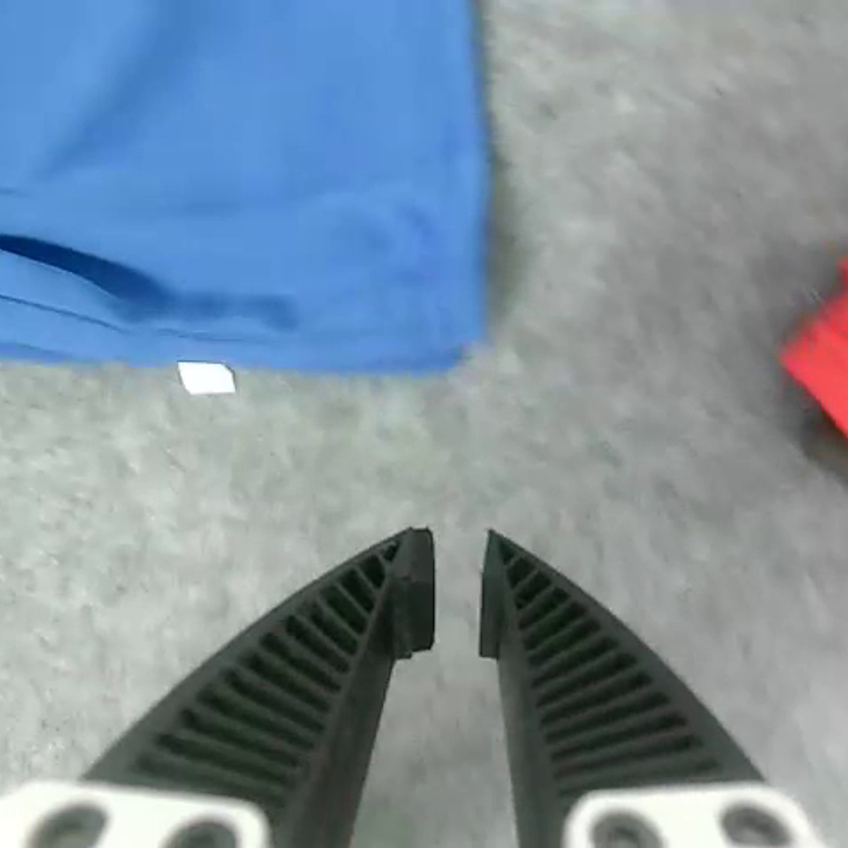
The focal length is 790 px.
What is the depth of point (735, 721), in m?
0.27
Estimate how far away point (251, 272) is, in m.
0.23
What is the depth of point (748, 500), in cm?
26.0
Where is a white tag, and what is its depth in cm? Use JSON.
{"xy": [209, 377], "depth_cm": 24.4}
